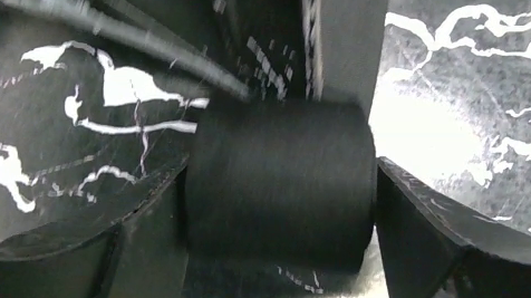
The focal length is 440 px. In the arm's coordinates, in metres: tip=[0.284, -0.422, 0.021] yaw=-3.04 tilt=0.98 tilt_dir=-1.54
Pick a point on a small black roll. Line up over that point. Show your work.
Small black roll: at (281, 175)
Going straight down, the gripper lands at: (283, 166)
Gap right in the image ~ -0.004 m
Gap up in the image ~ -0.002 m
Image right, in the arm's axes = (cos(yaw), sin(yaw)) = (cos(-3.04), sin(-3.04)) = (-0.995, -0.101)
Image up, in the arm's axes = (-sin(yaw), cos(yaw)) = (0.101, -0.995)
Move = gap right * image right + gap up * image up = -0.004 * (-0.995, -0.101) + (-0.002) * (0.101, -0.995) = (0.004, 0.002) m
New position = tip + move = (0.284, -0.422) + (0.004, 0.002) = (0.288, -0.420) m
Length of the move = sqrt(0.004**2 + 0.002**2) = 0.004 m
Lined up before the move (within 0.02 m)? 0.004 < 0.02, so yes
